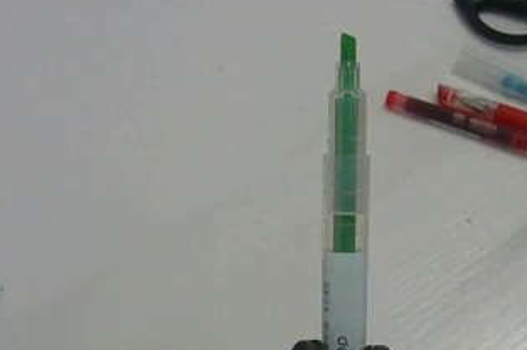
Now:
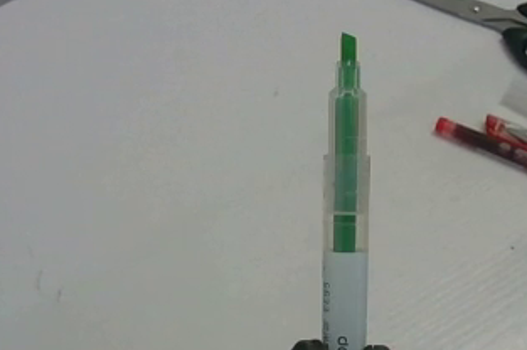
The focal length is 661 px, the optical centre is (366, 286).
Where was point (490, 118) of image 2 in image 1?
[442, 88]
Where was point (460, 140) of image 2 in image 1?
[412, 112]
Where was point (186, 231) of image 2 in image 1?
[132, 218]
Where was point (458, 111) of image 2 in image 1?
[408, 82]
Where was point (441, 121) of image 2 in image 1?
[392, 95]
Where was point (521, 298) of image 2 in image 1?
[479, 273]
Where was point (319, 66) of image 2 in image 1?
[264, 38]
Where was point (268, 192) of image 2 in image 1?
[216, 174]
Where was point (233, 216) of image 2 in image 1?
[180, 200]
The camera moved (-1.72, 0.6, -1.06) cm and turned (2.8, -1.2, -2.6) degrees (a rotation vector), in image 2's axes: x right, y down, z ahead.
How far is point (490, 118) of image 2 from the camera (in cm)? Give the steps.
Same point in image 1: (442, 88)
Lens distortion: small
Without the rotation = (442, 88) rotated by (-2.8, 1.2, 2.6) degrees = (463, 126)
Shift in x = 463 − 490 = -27 px
Pixels from centre = 463 − 366 = 97 px
Depth = (focal length × move right − pixels from centre × move ahead) / shift = (661 × (-1.72) − 97 × (-1.06)) / (-27) = (-1136.92 − (-102.82)) / (-27) = -1034.1 / (-27) = 38.3 cm
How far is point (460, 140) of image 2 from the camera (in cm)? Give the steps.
Same point in image 1: (412, 112)
Lens distortion: small
Without the rotation = (412, 112) rotated by (-2.8, 1.2, 2.6) degrees = (432, 148)
Shift in x = 432 − 460 = -28 px
Pixels from centre = 432 − 366 = 66 px
Depth = (focal length × move right − pixels from centre × move ahead) / shift = (661 × (-1.72) − 66 × (-1.06)) / (-28) = (-1136.92 − (-69.96)) / (-28) = -1066.96 / (-28) = 38.1 cm
